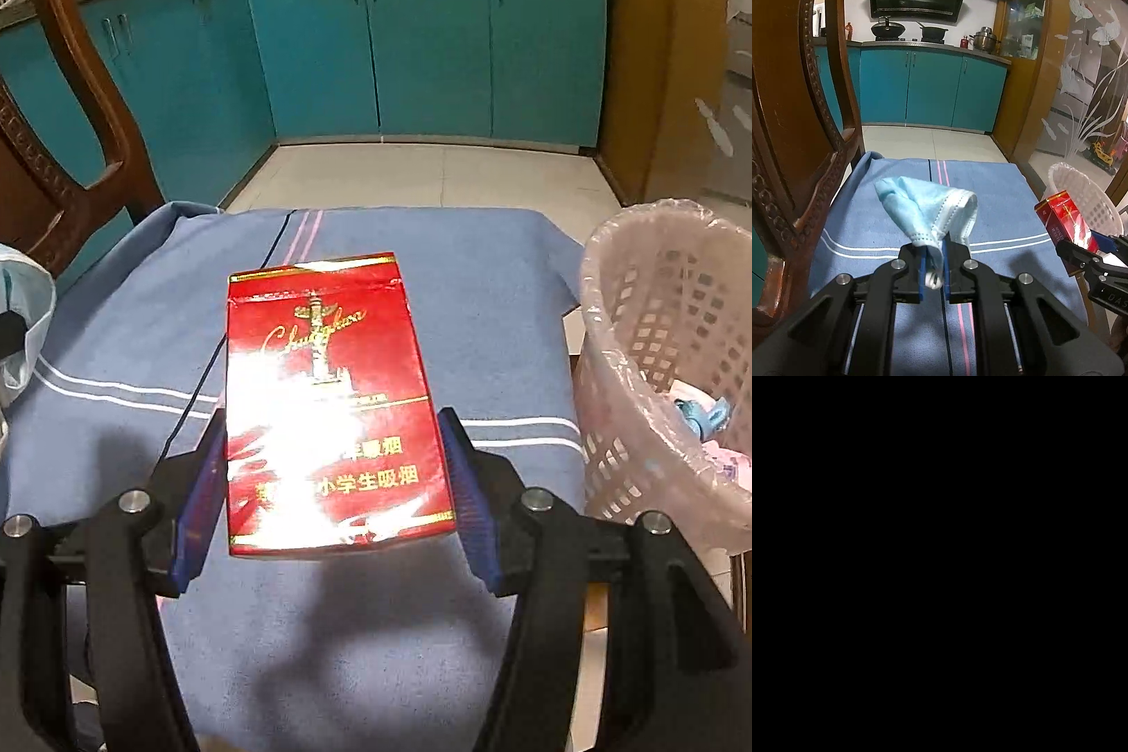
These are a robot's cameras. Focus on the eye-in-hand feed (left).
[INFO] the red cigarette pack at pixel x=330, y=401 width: 5cm.
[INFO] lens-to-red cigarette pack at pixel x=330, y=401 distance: 11cm.
